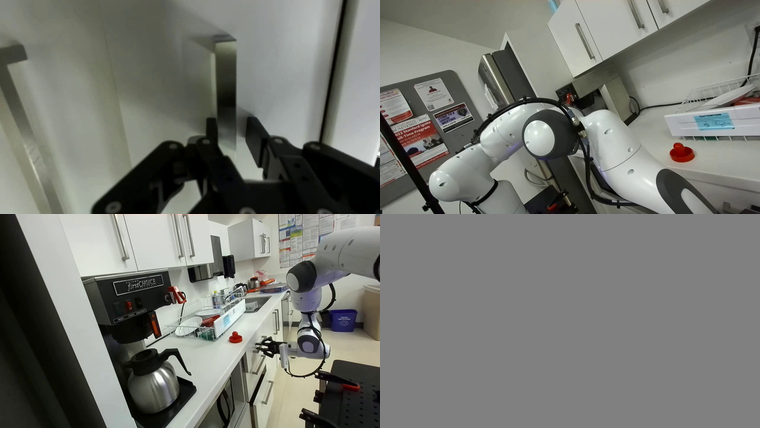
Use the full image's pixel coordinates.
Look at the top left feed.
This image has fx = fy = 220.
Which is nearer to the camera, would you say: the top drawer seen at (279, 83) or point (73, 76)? top drawer seen at (279, 83)
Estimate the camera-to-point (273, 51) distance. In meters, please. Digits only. 0.148
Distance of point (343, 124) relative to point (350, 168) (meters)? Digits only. 0.070
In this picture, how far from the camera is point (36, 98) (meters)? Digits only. 0.192
